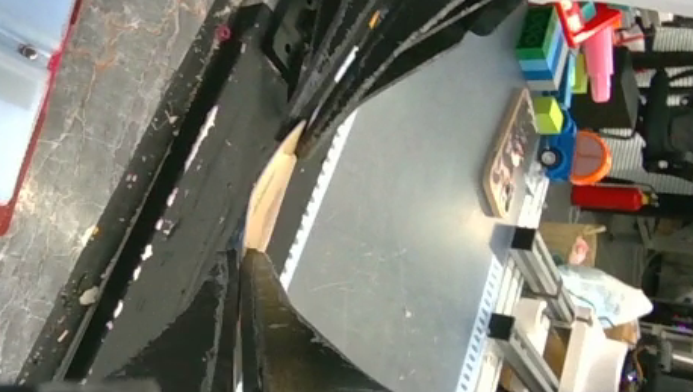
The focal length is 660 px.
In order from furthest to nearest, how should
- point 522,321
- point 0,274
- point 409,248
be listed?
1. point 522,321
2. point 409,248
3. point 0,274

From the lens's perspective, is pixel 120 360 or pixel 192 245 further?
pixel 192 245

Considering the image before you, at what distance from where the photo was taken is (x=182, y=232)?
1.181 ft

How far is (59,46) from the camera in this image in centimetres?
27.8

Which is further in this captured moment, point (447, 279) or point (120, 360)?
point (447, 279)

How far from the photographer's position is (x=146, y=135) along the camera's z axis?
334 mm

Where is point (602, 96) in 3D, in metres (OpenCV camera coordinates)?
(0.346, -0.137, 0.951)

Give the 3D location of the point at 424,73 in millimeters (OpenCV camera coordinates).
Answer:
(67, -108, 591)

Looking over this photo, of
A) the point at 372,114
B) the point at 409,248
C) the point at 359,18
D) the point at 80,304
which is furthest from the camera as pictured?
the point at 409,248

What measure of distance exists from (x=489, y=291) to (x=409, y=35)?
2.055 ft

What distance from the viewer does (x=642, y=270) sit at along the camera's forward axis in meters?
5.411

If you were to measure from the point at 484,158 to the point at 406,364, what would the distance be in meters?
0.243

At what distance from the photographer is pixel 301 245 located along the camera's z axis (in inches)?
17.95

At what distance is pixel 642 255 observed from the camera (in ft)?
17.752

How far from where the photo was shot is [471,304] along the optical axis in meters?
0.734

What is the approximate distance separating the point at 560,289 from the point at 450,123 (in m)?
0.385

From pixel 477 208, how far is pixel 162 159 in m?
0.442

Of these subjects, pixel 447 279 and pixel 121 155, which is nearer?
pixel 121 155

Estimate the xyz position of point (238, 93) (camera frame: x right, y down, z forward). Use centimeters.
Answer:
(-6.5, -6.2, 38.9)

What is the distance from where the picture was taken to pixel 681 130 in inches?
140.54

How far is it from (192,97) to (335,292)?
201 mm

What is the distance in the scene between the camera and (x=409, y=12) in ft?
0.578

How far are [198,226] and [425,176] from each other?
0.289 m
